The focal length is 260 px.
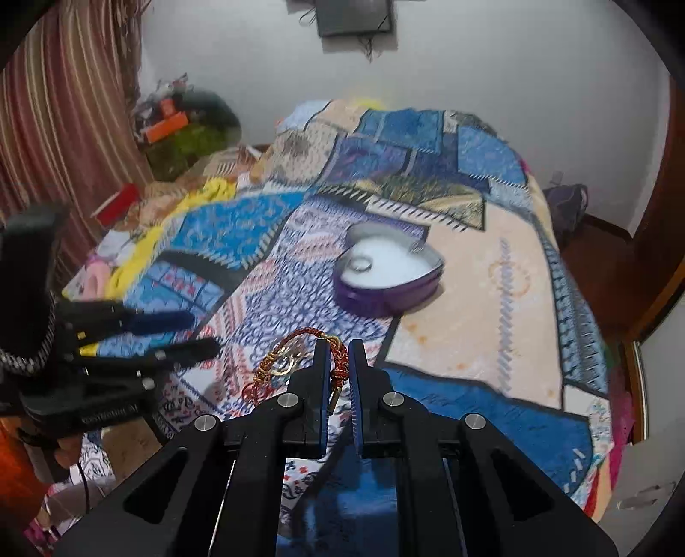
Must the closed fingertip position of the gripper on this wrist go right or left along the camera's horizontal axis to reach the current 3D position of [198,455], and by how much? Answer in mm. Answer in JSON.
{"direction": "left", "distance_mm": 35}

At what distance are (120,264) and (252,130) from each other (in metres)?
1.378

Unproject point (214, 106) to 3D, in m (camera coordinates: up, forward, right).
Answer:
(1.131, 1.294, -0.762)

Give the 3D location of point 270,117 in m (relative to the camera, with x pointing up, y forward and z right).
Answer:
(1.085, 1.450, -0.410)

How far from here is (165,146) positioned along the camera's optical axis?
125.5 cm

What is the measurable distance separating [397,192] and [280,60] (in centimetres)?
149.3

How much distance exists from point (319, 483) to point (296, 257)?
0.694 ft

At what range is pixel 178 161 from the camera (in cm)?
133.3

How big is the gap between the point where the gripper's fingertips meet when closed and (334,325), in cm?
8.6

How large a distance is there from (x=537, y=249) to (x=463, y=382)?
236 mm

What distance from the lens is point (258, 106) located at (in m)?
1.401

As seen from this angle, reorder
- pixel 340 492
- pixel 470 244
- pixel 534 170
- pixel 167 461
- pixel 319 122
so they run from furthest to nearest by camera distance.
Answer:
pixel 534 170
pixel 319 122
pixel 470 244
pixel 340 492
pixel 167 461

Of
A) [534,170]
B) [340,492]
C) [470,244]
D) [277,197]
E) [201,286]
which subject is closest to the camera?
[340,492]

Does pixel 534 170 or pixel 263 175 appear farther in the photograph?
pixel 534 170

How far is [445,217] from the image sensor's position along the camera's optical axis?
31.0 centimetres

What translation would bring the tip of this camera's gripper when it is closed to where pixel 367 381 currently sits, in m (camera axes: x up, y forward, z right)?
(0.003, -0.042, 0.010)

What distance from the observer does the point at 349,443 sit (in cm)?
13.4

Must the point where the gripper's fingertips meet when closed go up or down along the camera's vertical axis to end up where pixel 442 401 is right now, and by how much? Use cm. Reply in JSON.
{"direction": "down", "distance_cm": 4.1}

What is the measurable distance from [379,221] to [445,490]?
301 millimetres

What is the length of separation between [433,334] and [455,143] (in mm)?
640

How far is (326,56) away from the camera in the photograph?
1067 mm

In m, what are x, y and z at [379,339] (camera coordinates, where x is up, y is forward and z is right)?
(-0.043, 0.198, 0.035)

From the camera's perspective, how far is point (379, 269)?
22.9 centimetres

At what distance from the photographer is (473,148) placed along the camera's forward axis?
583mm

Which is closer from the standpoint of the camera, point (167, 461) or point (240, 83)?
point (167, 461)

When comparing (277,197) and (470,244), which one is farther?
(277,197)

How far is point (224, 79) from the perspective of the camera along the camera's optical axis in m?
1.274
